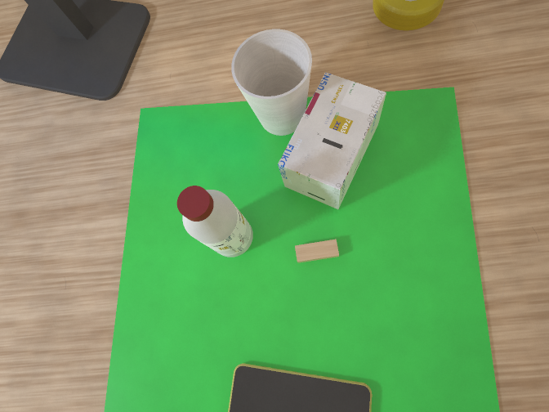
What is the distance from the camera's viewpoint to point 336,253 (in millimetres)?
445

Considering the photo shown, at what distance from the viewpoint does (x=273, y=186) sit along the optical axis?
489 millimetres

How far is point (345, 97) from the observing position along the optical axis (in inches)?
16.86

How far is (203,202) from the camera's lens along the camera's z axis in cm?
33.8

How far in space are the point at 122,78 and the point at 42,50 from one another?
6.05 inches

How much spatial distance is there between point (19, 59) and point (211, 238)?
1.582 feet

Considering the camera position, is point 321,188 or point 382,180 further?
point 382,180

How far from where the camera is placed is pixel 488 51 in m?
0.51

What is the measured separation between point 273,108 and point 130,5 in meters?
0.35

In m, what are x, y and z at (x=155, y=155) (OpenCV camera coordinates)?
(-0.162, -0.069, 0.525)

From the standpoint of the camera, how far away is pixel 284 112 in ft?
1.44

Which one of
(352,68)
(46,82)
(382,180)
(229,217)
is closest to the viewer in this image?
(229,217)

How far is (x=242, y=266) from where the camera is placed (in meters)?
0.47

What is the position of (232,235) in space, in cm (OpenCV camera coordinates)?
(-4.3, 3.1, 39.5)

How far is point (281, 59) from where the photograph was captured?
0.46 m

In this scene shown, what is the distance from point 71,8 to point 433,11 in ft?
1.64

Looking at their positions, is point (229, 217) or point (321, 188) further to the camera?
point (321, 188)

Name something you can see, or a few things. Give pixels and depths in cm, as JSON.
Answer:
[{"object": "bottle", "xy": [215, 221], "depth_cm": 35.9}, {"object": "cup", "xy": [272, 75], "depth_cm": 48.5}, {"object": "block", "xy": [316, 251], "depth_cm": 44.8}, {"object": "box", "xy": [331, 139], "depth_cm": 41.6}]
